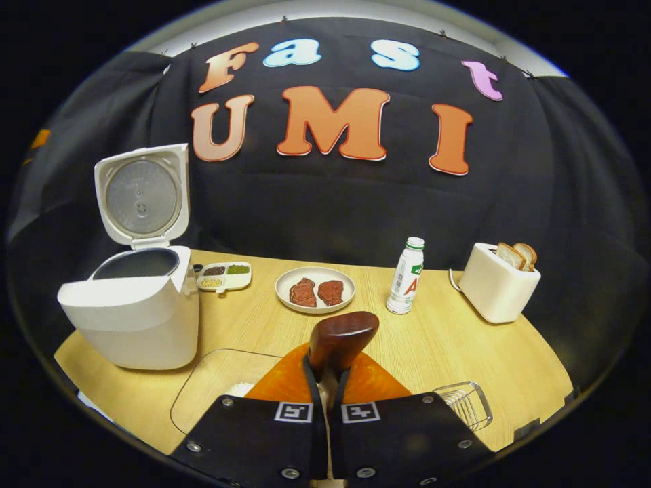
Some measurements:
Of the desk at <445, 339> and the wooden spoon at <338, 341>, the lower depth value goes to the wooden spoon.
